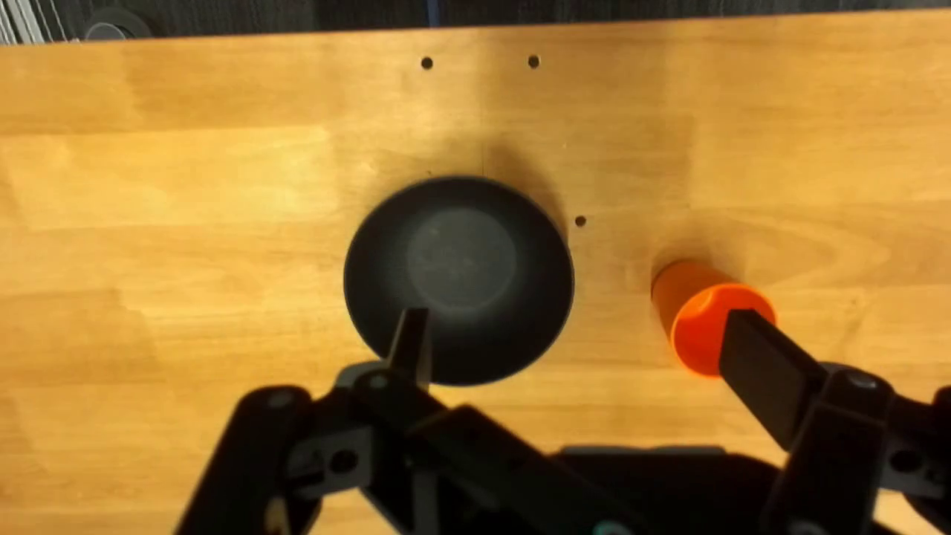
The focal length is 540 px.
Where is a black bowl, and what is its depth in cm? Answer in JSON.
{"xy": [458, 261], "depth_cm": 46.7}
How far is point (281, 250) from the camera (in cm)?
47.3
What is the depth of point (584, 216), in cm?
45.5
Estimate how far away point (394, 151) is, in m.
0.44
